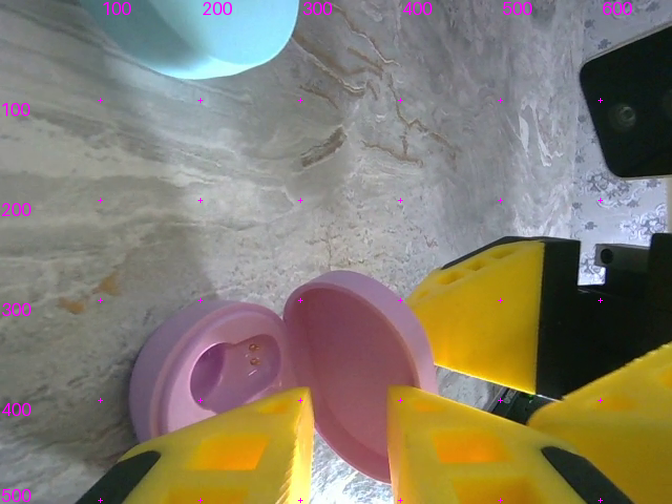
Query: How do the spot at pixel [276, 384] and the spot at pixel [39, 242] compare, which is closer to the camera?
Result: the spot at pixel [39, 242]
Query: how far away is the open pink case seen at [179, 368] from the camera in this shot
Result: ~8.2 centimeters
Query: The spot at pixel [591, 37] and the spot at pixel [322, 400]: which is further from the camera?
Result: the spot at pixel [591, 37]
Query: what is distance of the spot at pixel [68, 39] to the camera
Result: ~7.6 centimeters
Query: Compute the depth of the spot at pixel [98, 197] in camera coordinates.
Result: ~8.3 centimeters
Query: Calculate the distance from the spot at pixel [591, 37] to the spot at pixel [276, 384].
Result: ~60.6 centimeters
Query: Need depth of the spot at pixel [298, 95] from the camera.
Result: ~12.4 centimeters
